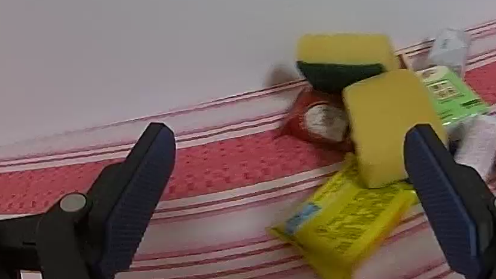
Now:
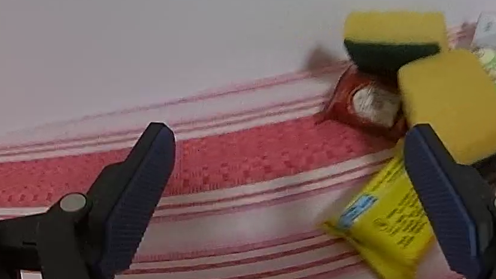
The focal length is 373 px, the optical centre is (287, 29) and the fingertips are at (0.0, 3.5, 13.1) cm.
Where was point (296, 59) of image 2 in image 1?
[259, 77]
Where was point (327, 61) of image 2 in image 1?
[287, 80]
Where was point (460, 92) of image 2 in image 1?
[401, 109]
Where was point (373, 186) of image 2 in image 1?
[318, 196]
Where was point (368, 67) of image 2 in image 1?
[321, 86]
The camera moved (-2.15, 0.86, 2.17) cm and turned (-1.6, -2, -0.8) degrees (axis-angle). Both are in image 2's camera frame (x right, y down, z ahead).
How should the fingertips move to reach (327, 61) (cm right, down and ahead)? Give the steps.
Same point in image 1: (287, 80)
Lens distortion: small
Without the rotation = (287, 80) rotated by (1.6, 2, 0.8) degrees = (299, 70)
Parallax in x = 299 - 327 = -28 px
Pixels from centre = 299 - 287 = 12 px
Depth = (focal length * move right - pixels from centre * move ahead) / parallax = (373 * (-2.15) - 12 * 2.17) / (-28) = (-801.95 - 26.04) / (-28) = -827.99 / (-28) = 29.6 cm
Right of the camera = (x - centre x) * depth / focal length = (327 - 287) * 29.6 / 373 = 3.2 cm
Down from the camera = (y - centre y) * depth / focal length = (61 - 29) * 29.6 / 373 = 2.5 cm
Offset = (right, down, depth) - fingertips = (3.2, 2.5, 29.6) - (0.0, 3.5, 13.1) = (3.2, -1.0, 16.5) cm
Would closing now pinch that exact spot? no
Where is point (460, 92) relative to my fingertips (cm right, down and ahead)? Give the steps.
Same point in image 1: (401, 109)
Lens distortion: too large to triangulate
Estimated depth ≈ 18.6 cm
Right of the camera ≈ 9.4 cm
Down from the camera ≈ 3.4 cm
Offset = (right, down, depth) - fingertips = (9.4, 3.4, 18.6) - (0.0, 3.5, 13.1) = (9.4, -0.1, 5.5) cm
Would closing now pinch that exact spot? no
